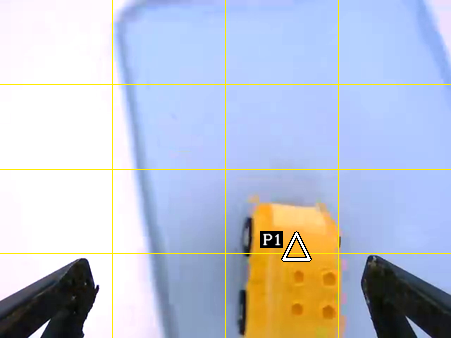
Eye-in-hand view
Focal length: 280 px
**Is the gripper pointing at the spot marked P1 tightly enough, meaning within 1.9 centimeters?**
No.

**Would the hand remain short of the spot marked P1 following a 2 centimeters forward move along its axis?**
Yes.

